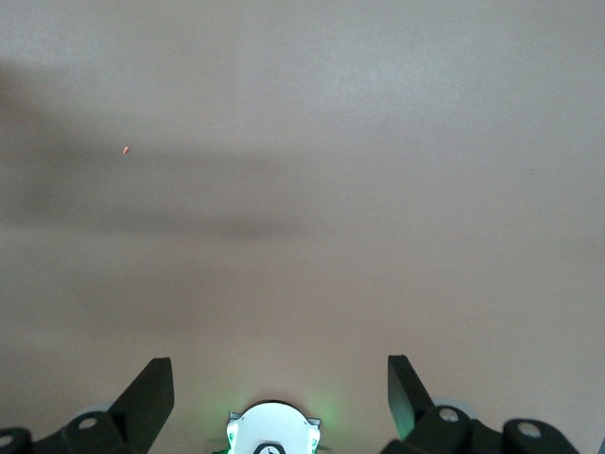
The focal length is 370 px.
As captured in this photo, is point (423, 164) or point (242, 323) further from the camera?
point (242, 323)

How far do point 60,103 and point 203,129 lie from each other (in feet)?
0.739

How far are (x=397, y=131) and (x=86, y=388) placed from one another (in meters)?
0.779

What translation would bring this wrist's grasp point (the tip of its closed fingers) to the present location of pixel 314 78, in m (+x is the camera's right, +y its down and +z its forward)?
(0.025, -0.285, 0.382)

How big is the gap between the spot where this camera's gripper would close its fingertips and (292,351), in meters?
0.565

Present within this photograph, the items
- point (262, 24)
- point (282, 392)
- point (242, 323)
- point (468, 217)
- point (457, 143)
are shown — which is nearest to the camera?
point (262, 24)

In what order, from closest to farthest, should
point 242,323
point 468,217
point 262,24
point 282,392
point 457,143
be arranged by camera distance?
point 262,24, point 457,143, point 468,217, point 242,323, point 282,392

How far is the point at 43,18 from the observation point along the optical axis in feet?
1.731

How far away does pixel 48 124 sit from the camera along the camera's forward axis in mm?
575

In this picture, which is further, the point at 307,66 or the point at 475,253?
the point at 475,253

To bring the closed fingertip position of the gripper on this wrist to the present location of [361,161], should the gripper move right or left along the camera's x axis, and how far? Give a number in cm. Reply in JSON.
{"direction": "right", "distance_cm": 10.1}

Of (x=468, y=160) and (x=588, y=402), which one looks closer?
(x=468, y=160)

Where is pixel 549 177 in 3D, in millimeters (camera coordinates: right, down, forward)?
(394, -82, 584)

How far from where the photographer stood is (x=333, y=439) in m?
0.769

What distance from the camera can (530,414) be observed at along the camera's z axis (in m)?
0.736

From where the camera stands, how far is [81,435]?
98 millimetres

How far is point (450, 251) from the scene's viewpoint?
2.061ft

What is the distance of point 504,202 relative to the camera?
59.9cm

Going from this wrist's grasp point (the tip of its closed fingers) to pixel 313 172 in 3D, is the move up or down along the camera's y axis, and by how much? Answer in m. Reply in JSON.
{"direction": "up", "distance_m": 0.150}

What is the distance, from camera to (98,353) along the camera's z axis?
712 mm

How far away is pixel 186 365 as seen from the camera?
2.351ft

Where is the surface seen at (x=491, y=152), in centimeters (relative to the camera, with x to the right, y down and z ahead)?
(29.4, -12.0, 57.4)

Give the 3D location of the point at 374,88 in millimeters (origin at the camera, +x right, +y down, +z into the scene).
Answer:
(105, -211, 549)

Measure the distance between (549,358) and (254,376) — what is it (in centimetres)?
57.0

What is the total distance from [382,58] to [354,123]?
0.330 feet

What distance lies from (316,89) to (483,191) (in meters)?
0.316

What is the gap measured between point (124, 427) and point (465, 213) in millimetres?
597
